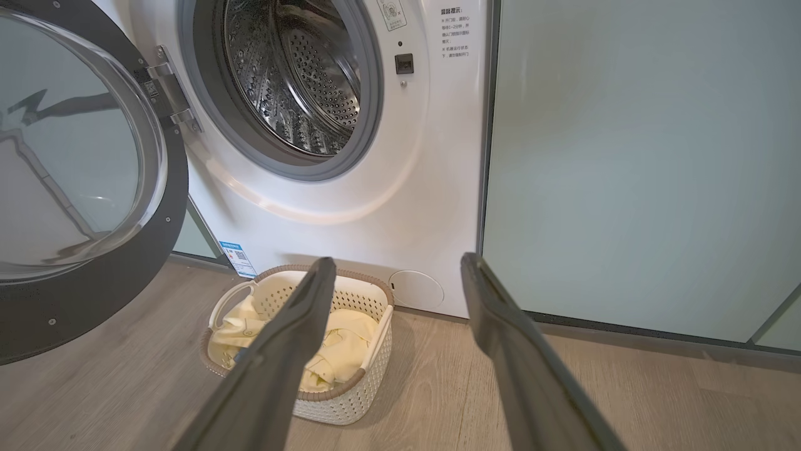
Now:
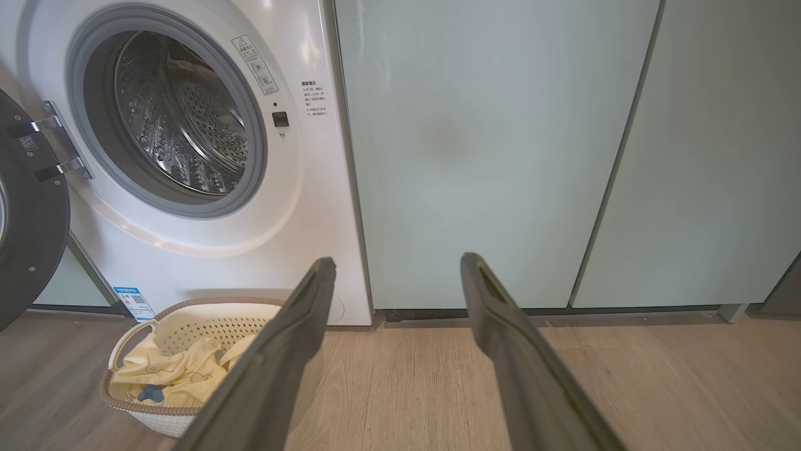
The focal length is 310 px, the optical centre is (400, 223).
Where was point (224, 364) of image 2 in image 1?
hidden
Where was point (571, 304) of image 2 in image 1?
[754, 340]
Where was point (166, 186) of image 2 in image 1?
[271, 144]
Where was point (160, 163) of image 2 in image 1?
[266, 118]
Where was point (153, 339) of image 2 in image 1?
[251, 302]
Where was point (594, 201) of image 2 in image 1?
out of view
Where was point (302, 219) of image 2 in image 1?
[413, 191]
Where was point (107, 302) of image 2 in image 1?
[214, 253]
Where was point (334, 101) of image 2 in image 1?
[481, 36]
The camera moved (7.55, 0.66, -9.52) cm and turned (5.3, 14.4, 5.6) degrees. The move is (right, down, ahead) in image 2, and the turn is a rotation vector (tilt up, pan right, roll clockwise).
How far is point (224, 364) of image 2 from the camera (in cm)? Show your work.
Same point in image 1: hidden, so can't triangulate
Estimated depth ≈ 59.3 cm
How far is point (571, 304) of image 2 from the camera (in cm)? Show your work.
Same point in image 1: (754, 340)
Lens distortion: too large to triangulate
Estimated depth ≈ 64.6 cm
